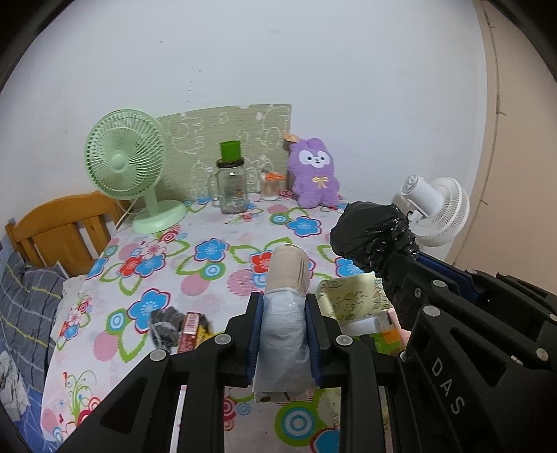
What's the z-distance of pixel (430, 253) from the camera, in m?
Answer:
1.075
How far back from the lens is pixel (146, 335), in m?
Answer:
0.259
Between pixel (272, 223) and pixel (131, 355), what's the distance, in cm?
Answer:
41.2
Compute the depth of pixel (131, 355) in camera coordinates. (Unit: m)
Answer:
0.226
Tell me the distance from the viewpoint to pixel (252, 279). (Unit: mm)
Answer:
366
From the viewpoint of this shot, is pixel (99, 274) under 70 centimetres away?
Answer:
yes
